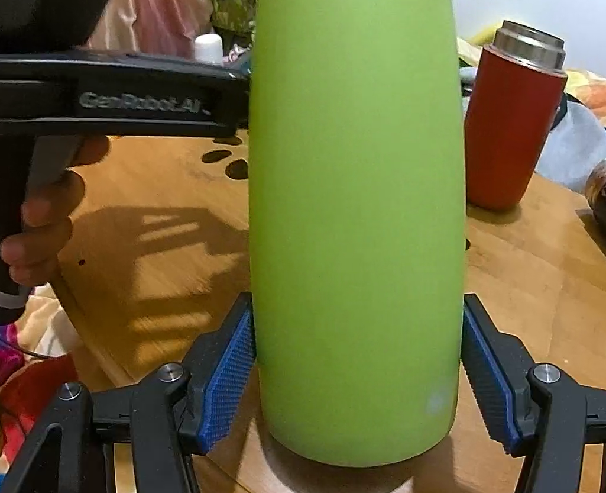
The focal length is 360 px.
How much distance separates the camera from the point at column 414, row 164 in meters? 0.083 m
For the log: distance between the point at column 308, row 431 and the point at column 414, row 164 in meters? 0.081 m
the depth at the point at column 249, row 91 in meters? 0.099 m
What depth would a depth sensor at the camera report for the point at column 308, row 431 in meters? 0.100 m
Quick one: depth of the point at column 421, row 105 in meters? 0.082 m
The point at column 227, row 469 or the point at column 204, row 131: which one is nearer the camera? The point at column 204, row 131
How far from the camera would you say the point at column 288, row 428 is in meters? 0.104 m
